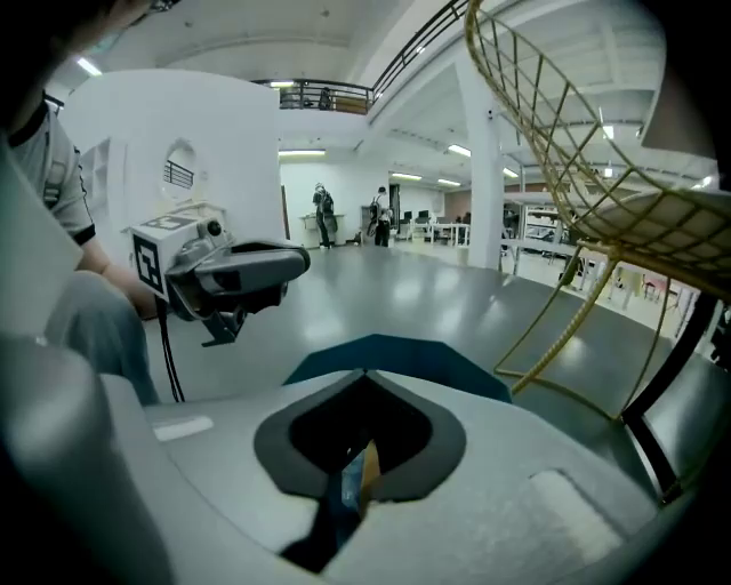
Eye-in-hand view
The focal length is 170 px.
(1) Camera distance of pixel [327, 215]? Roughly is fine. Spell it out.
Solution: three hundred forty-four centimetres
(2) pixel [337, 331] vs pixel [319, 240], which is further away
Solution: pixel [319, 240]
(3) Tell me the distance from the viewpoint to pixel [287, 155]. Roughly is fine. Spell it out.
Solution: three hundred thirty-nine centimetres
